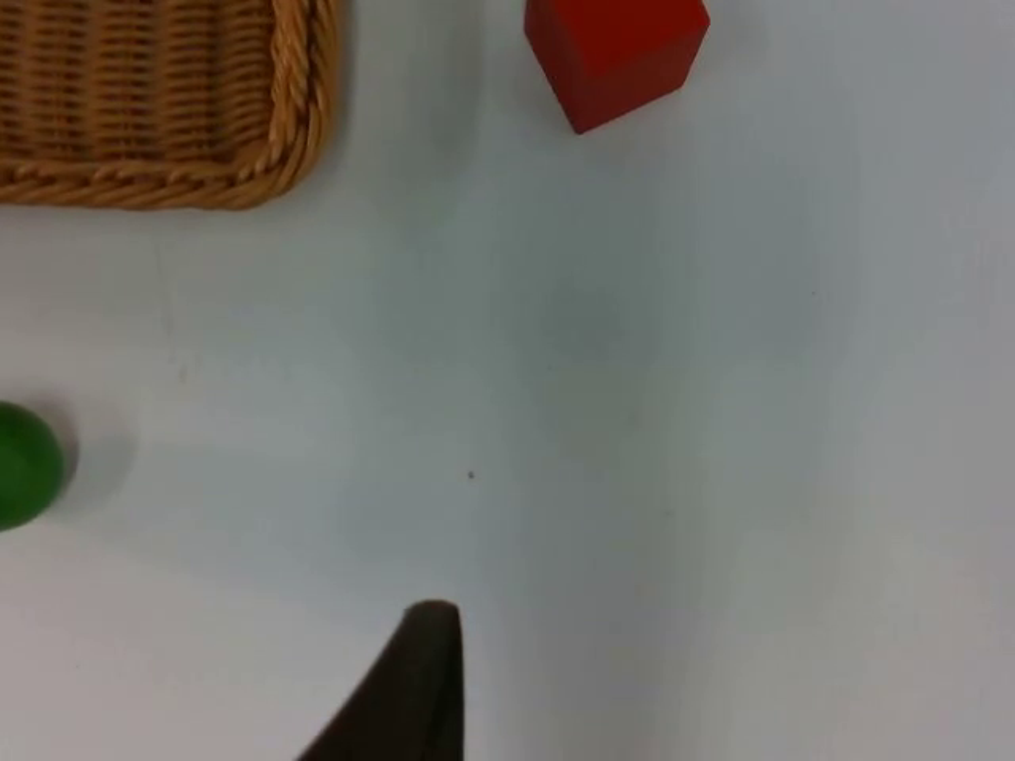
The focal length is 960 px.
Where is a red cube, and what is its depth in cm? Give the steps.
Position in the image: (616, 56)
Endpoints: (541, 67), (690, 67)
Size in pixels = 690 − 541 = 149 px
Real size ≈ 5.6 cm
Distance from the camera = focal length × real size / size in pixels = 960 × 5.6 / 149 = 36.1 cm
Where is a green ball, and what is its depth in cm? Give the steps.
Position in the image: (24, 463)
Endpoints: (33, 413), (33, 519)
Size in pixels = 519 − 413 = 106 px
Real size ≈ 3.5 cm
Distance from the camera = focal length × real size / size in pixels = 960 × 3.5 / 106 = 31.7 cm
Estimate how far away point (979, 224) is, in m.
0.375
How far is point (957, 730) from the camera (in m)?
0.341
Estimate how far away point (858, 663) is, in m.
0.344
